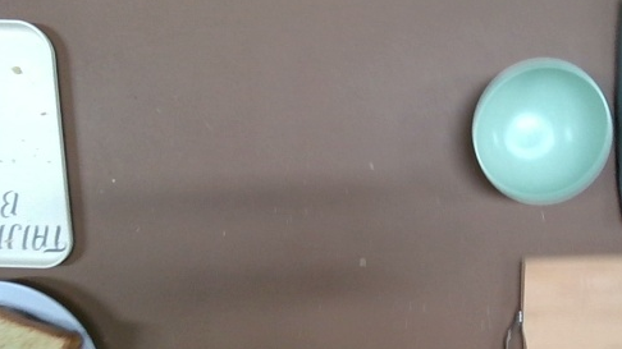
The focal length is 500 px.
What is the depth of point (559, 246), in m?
0.551
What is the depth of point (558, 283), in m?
0.550
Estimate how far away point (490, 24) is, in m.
0.509
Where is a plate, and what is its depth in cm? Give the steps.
Pixel: (21, 191)
Opposite edges: (23, 22), (23, 266)
Size in the image = 266 − 22 = 244 px
Actual size ≈ 26.9 cm
Depth = focal length × actual size / size in the image = 500 × 26.9 / 244 = 55.1 cm
